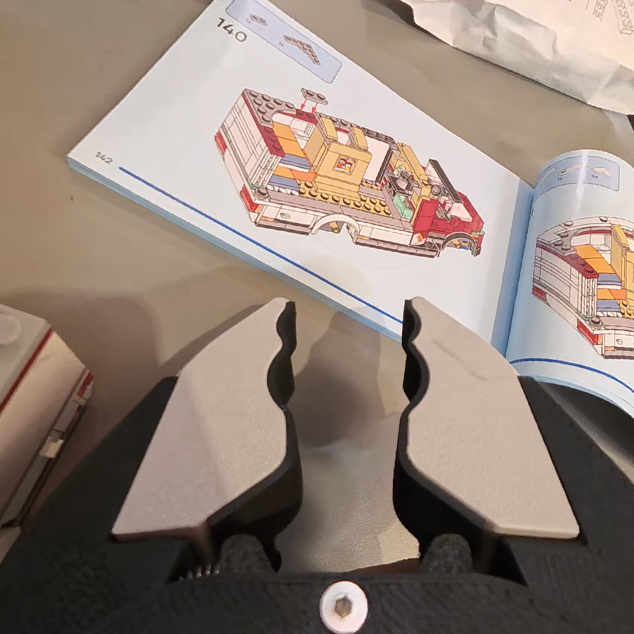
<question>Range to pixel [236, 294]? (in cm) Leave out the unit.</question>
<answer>15.3</answer>
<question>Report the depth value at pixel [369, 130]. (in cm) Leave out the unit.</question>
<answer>19.7</answer>
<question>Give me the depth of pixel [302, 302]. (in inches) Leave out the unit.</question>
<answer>6.3</answer>
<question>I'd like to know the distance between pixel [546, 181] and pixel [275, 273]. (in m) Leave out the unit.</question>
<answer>0.151</answer>
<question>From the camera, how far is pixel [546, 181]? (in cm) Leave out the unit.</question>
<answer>20.0</answer>
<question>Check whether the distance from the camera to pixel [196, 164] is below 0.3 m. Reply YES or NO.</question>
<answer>YES</answer>
